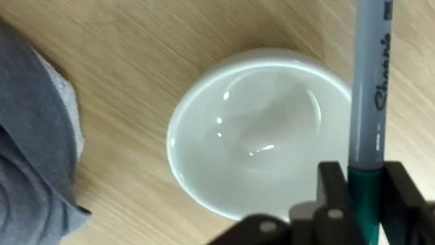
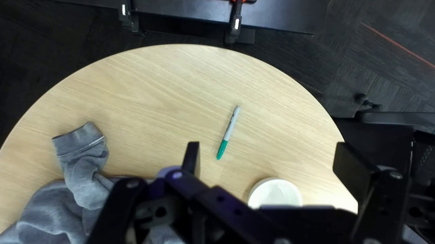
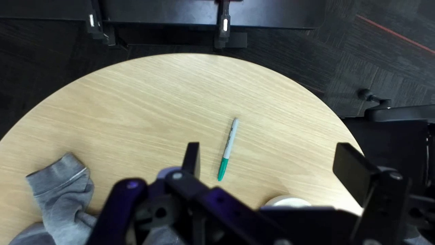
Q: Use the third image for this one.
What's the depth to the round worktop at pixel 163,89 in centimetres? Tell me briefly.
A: 47.7 centimeters.
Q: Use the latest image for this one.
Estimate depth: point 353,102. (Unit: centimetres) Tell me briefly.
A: 145.4 centimeters or so.
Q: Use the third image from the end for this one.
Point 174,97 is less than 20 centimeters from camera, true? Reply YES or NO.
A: NO.
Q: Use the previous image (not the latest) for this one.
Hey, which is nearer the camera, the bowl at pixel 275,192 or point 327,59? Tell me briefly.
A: the bowl at pixel 275,192
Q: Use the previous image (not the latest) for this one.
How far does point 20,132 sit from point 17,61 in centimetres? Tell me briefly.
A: Close to 86.1 centimeters.
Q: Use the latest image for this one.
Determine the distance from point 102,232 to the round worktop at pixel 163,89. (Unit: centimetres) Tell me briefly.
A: Just about 41.3 centimeters.
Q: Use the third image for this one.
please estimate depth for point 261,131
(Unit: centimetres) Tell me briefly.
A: 53.3 centimeters or so.
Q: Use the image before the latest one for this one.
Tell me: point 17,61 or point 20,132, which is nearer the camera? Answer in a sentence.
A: Point 20,132 is the nearer one.
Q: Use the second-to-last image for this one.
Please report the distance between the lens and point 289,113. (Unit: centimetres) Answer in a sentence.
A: I'd say 61.5 centimeters.
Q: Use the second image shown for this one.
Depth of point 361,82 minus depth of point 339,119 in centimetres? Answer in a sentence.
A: The gap is 55.6 centimeters.
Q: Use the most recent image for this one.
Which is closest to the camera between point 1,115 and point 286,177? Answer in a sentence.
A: Point 286,177 is the nearer one.
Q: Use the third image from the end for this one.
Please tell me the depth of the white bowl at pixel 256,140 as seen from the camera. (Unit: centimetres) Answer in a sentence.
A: It's 36.0 centimeters away.
